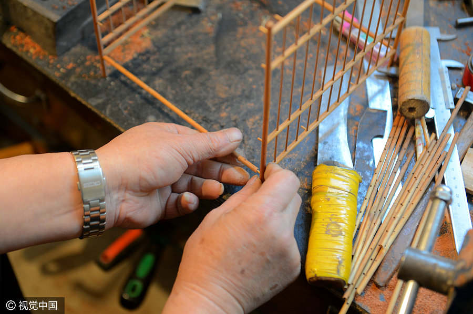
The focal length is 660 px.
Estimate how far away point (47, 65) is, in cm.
68.3
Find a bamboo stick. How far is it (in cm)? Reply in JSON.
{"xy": [398, 206], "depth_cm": 55.1}
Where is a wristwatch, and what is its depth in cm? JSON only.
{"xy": [91, 192], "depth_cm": 51.3}
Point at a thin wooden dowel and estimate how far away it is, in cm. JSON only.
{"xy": [266, 97], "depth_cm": 47.9}
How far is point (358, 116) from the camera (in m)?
0.628
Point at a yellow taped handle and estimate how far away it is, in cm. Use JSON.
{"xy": [331, 223], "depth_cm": 52.4}
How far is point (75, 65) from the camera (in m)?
0.684
